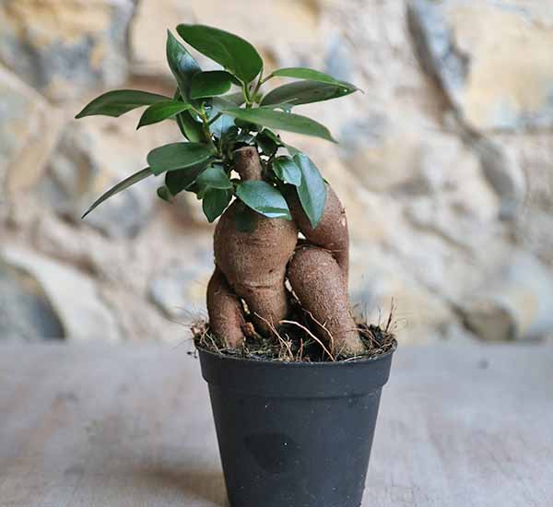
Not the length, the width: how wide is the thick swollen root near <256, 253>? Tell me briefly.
The thick swollen root near <256, 253> is approximately 51mm in width.
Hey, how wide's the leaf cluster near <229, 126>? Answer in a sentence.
The span of the leaf cluster near <229, 126> from edge to edge is 141mm.
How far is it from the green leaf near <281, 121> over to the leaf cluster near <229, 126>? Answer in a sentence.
The vector from the green leaf near <281, 121> to the leaf cluster near <229, 126> has a length of 74mm.
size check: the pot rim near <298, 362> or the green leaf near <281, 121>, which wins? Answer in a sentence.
In the comparison of the pot rim near <298, 362> and the green leaf near <281, 121>, the larger is the pot rim.
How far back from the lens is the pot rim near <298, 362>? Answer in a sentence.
The pot rim near <298, 362> has a depth from the camera of 677mm.
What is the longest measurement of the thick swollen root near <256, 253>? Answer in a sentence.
Tip to tip, the thick swollen root near <256, 253> measures about 119mm.
